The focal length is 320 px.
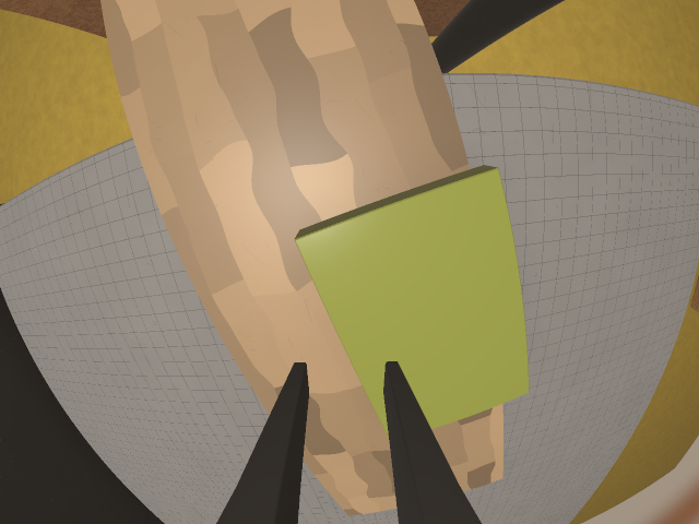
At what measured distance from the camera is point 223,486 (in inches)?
13.55

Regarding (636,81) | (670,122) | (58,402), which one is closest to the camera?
(670,122)

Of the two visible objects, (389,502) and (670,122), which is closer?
(670,122)

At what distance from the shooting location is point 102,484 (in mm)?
327

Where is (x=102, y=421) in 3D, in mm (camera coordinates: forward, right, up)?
(310, -335, -217)

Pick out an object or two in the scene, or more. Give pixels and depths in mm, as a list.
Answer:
- box (427, 294): 210 mm

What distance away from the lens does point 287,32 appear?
0.17 meters

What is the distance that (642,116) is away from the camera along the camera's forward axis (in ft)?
0.60

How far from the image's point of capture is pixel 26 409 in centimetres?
24.2

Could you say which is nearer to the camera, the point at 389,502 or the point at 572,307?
the point at 572,307

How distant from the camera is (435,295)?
8.28 inches

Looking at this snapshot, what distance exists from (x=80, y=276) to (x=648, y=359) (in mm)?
659

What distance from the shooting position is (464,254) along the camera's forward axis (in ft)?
0.66

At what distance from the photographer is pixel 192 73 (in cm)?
18.0

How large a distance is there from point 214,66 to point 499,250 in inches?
9.05

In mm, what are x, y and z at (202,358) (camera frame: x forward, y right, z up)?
(263, -133, -87)

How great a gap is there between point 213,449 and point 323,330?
0.23 m

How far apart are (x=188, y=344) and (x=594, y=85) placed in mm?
410
